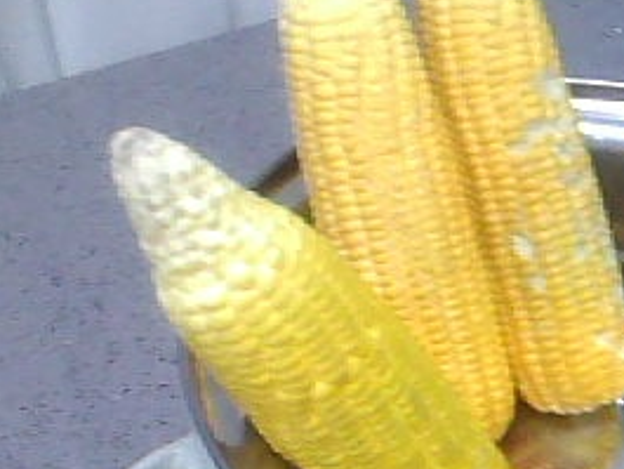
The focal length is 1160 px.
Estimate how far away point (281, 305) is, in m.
0.261
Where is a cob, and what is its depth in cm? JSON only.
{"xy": [328, 373], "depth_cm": 27.5}
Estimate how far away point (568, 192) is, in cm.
37.5
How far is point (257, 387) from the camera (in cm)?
27.5
